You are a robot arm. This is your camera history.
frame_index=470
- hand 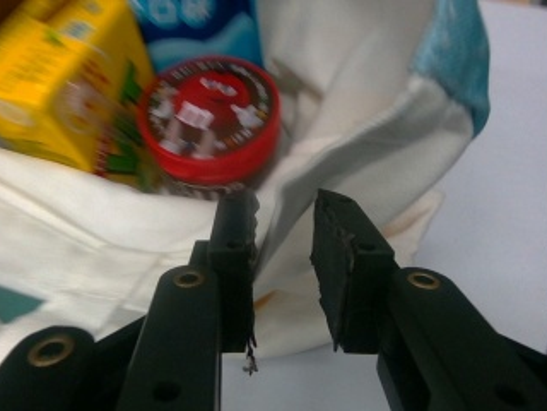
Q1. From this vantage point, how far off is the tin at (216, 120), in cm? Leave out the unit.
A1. 15.9

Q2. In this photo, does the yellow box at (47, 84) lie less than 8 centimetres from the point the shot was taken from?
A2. No

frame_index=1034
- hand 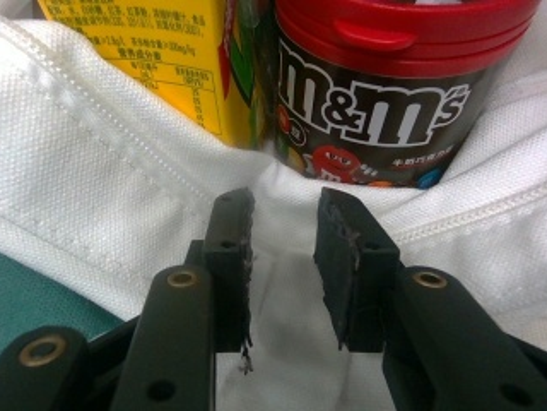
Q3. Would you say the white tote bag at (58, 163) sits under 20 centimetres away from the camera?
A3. Yes

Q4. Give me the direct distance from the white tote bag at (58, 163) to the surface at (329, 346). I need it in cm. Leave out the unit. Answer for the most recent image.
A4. 8.5

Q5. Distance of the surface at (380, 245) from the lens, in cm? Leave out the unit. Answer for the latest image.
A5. 7.4

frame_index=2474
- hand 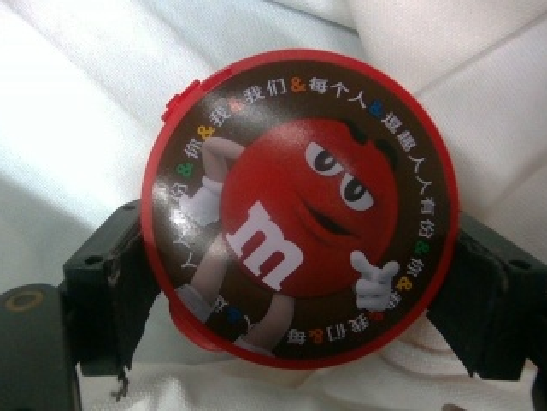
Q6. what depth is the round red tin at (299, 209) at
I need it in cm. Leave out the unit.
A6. 7.9

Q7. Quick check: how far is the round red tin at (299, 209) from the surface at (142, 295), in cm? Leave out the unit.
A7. 3.9

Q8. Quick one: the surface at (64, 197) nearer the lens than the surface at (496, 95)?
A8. No

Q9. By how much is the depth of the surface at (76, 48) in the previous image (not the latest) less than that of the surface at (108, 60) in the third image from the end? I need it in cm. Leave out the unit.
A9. 6.6

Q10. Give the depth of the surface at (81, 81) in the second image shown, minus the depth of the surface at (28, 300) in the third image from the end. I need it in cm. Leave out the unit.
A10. -7.5

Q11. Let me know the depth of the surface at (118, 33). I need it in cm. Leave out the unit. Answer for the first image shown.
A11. 14.9

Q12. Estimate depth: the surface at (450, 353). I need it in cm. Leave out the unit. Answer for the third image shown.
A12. 9.9

